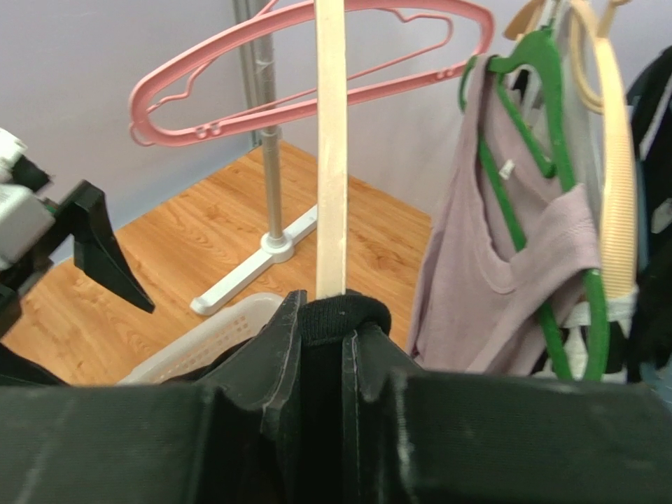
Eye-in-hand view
> Please verify whether the lens is less than 60 inches from the spot at pixel [68, 144].
yes
> how far between the spot at pixel [151, 62] and the spot at pixel [589, 202]
31.4 inches
> Guess how far the spot at pixel [589, 202] is from the lens.
10.3 inches
> Let me know whether the spot at pixel [543, 67] is farther from the camera than 30 inches.
no
